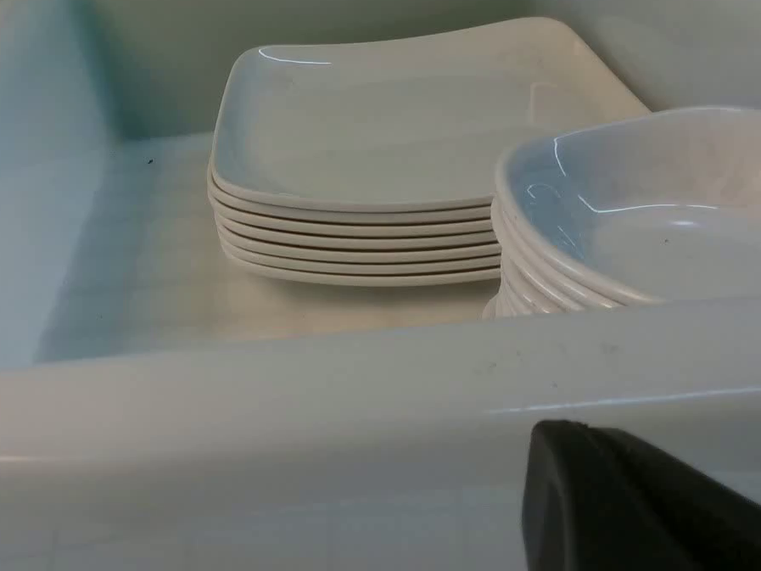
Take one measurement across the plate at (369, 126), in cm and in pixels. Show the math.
True size ~ 23.1 cm
Edges: (214, 143), (634, 97)
Size in pixels = sqrt((634 - 214)**2 + (143 - 97)**2) = 423 px
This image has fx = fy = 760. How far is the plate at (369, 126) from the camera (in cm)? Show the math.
Depth = focal length * true size / size in pixels = 760 * 23.1 / 423 = 41.5 cm
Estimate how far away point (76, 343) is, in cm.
39.2
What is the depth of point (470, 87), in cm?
47.5
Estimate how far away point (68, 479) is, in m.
0.142
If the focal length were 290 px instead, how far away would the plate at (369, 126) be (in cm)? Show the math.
Depth = focal length * true size / size in pixels = 290 * 23.1 / 423 = 15.8 cm
